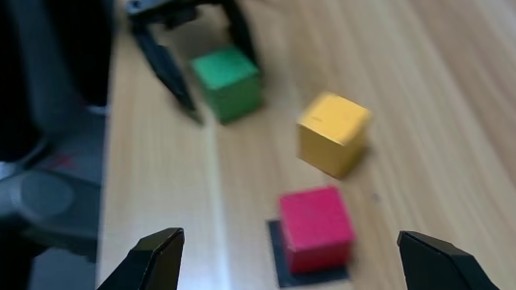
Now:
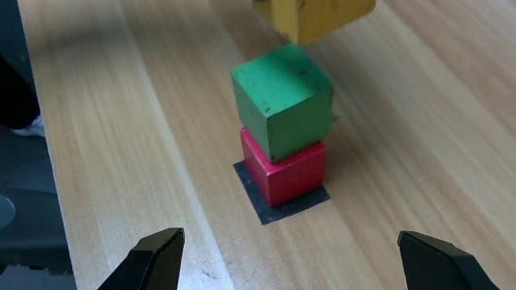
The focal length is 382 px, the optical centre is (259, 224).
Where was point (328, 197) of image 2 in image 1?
[349, 278]
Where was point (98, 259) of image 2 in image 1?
hidden
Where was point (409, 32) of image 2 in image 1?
[475, 125]
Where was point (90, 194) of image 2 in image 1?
[132, 217]
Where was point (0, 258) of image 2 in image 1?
[47, 240]
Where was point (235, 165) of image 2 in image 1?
[270, 223]
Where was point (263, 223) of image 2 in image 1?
[279, 287]
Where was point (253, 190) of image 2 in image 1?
[280, 252]
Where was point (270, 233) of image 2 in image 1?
out of view
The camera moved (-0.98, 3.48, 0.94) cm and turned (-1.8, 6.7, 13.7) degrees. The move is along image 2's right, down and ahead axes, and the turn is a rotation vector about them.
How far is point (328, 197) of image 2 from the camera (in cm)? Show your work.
In image 1: (349, 278)
Lens distortion: small
Without the rotation = (349, 278) rotated by (1.8, -6.7, -13.7) degrees = (312, 248)
Disparity in y = 248 − 197 = 51 px
Pixels from centre = 248 − 224 = 24 px
Depth = (focal length × move down − pixels from centre × move ahead) ÷ disparity = (382 × 3.48 − 24 × 0.94) ÷ 51 = (1329.36 − 22.56) ÷ 51 = 1306.8 ÷ 51 = 25.6 cm
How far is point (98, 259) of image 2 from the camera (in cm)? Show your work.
In image 1: hidden, so can't triangulate
Depth ≈ 24.4 cm
